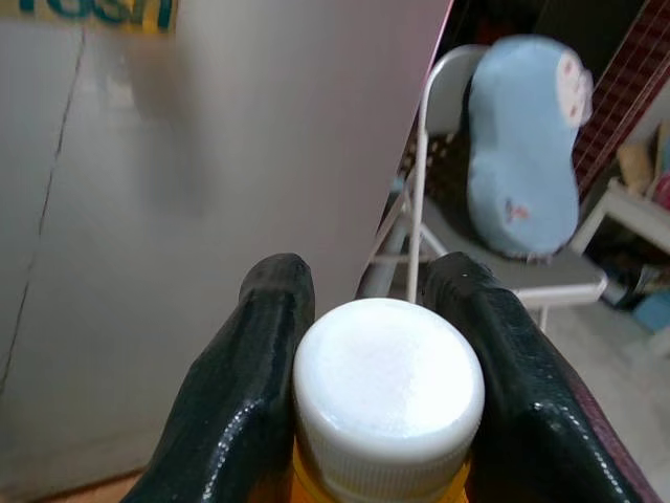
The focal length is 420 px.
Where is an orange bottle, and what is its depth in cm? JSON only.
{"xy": [382, 420], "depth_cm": 5.8}
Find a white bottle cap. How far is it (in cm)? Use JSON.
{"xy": [387, 380], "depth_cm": 6.2}
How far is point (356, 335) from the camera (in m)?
0.068
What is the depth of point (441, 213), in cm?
98.1
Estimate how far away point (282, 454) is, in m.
0.062
